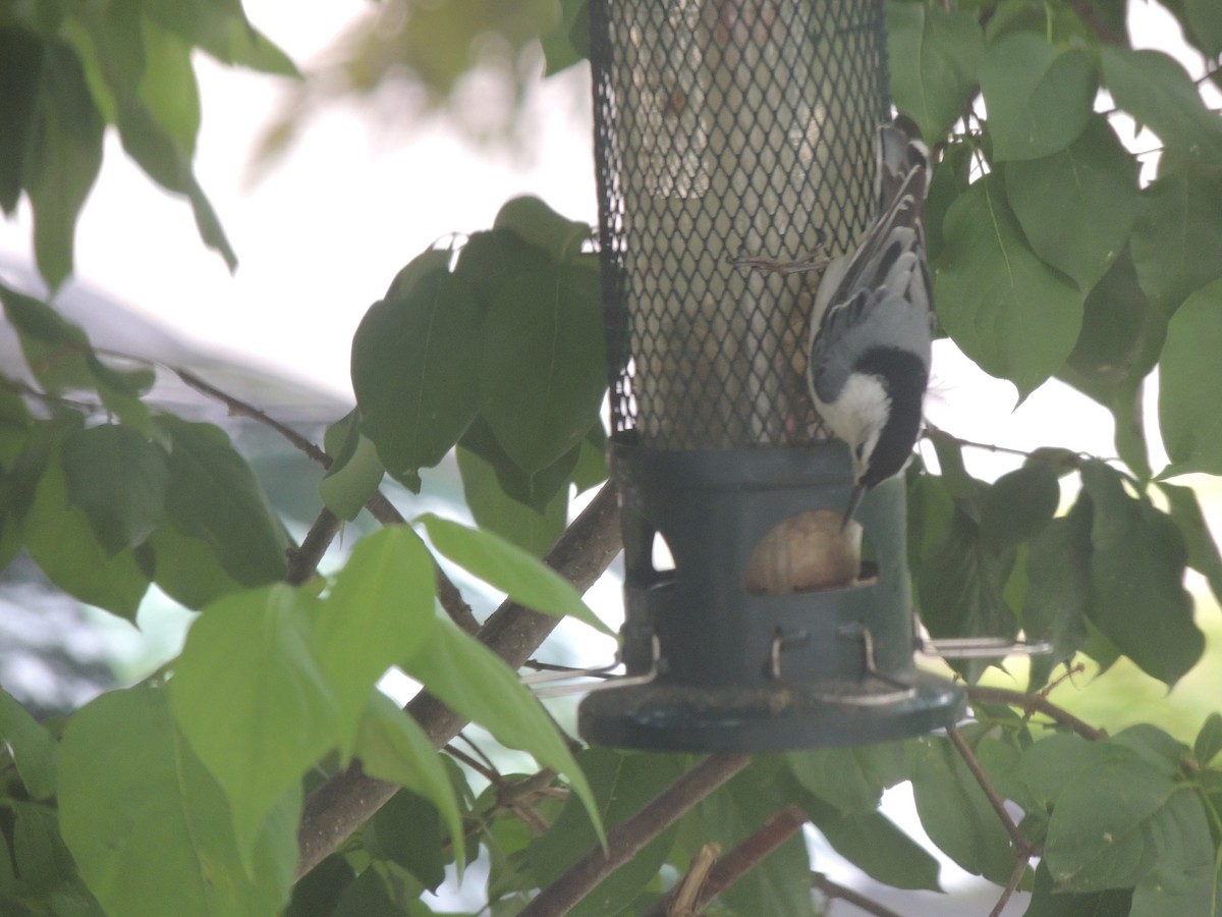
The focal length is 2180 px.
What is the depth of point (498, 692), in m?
0.558
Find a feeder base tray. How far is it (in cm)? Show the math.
Location: (768, 716)
Edge pixels: (580, 723), (961, 702)
Apparent size = √((961 − 580)² + (723 − 702)²) = 382 px
Real size ≈ 13.7 cm
Distance from the camera = focal length × real size ÷ apparent size = 2180 × 13.7 ÷ 382 = 78.2 cm
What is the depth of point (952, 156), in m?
0.837
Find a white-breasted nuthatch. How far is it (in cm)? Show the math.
Location: (875, 323)
Edge pixels: (845, 525), (900, 117)
Apparent size = √((900 − 845)² + (525 − 117)²) = 412 px
Real size ≈ 15.3 cm
Distance from the camera = focal length × real size ÷ apparent size = 2180 × 15.3 ÷ 412 = 81.0 cm
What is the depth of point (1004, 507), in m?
0.867
